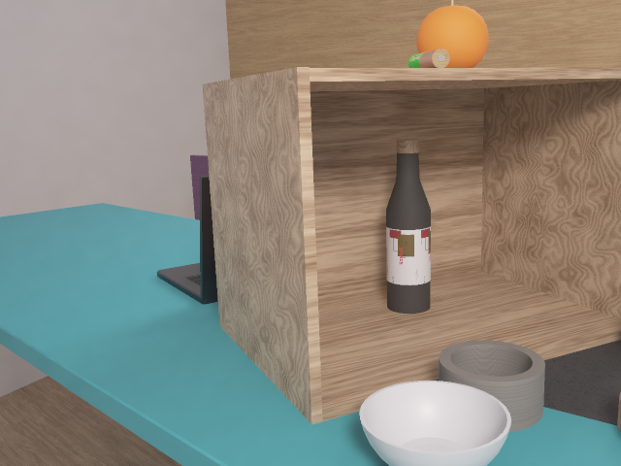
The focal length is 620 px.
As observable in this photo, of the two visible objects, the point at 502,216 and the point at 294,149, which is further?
the point at 502,216

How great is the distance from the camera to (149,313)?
3.003 ft

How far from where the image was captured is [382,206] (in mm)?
919

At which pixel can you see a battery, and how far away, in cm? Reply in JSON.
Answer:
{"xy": [430, 59], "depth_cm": 58.1}

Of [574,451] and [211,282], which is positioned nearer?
[574,451]

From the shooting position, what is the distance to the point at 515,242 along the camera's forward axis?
93.4cm

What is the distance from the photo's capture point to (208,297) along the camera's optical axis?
0.94 m

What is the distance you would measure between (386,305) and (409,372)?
22.4cm

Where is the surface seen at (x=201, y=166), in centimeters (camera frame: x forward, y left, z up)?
(225.6, 39.6, 24.1)

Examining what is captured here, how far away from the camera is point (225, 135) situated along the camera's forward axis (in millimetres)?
715

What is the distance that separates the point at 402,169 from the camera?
806 mm

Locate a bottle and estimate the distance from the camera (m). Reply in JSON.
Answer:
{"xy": [408, 236], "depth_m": 0.806}

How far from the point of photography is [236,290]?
0.75m

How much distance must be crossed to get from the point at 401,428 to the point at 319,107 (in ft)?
1.55

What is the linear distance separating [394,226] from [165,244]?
2.366 feet

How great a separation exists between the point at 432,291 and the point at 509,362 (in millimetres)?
314

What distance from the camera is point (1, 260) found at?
129.2cm

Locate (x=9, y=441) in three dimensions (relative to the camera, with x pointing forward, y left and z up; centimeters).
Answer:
(240.6, 115.0, -79.5)

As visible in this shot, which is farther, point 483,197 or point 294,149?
point 483,197
